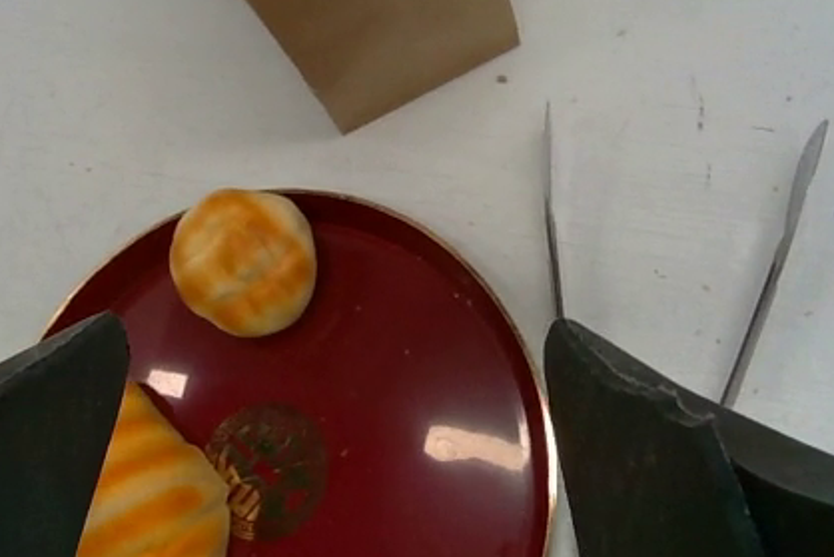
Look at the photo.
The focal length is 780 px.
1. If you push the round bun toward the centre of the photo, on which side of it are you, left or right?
left
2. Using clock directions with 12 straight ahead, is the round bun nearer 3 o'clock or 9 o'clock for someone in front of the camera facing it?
3 o'clock
